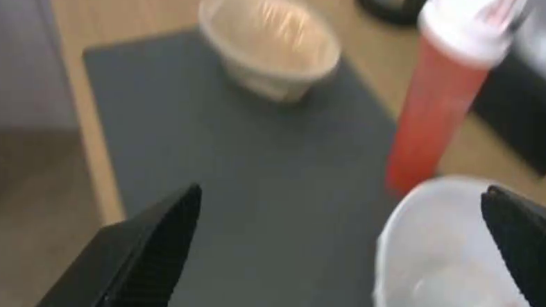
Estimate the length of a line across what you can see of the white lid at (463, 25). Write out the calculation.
Actual size ≈ 8.3 cm
Endpoints: (419, 25), (508, 25)
Size in pixels = 508 - 419 = 89 px
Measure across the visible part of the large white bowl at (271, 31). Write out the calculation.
Actual size ≈ 14.4 cm
Endpoints: (229, 73), (301, 2)
Size in pixels = √((301 - 229)² + (73 - 2)²) = 101 px
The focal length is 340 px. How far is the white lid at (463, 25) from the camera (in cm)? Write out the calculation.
Distance = focal length × actual size / size in pixels = 340 × 8.3 / 89 = 31.7 cm
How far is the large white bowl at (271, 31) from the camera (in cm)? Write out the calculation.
Distance = focal length × actual size / size in pixels = 340 × 14.4 / 101 = 48.5 cm
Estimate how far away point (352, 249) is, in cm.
39.6
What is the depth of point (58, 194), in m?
1.319
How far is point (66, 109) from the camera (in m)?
1.391
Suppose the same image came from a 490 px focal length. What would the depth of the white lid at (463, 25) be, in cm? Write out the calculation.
Distance = focal length × actual size / size in pixels = 490 × 8.3 / 89 = 45.7 cm
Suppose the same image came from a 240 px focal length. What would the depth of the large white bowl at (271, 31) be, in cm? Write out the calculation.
Distance = focal length × actual size / size in pixels = 240 × 14.4 / 101 = 34.2 cm
